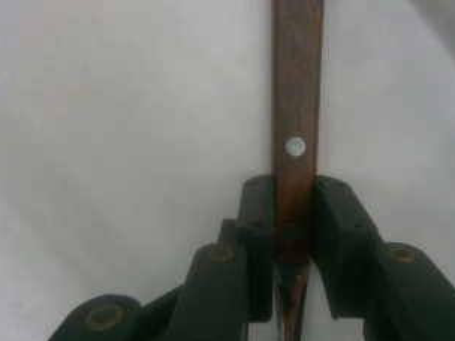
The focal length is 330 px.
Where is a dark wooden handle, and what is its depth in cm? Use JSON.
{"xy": [292, 219], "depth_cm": 8.9}
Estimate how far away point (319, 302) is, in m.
0.102
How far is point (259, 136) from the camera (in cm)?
11.0
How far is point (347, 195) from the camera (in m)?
0.082
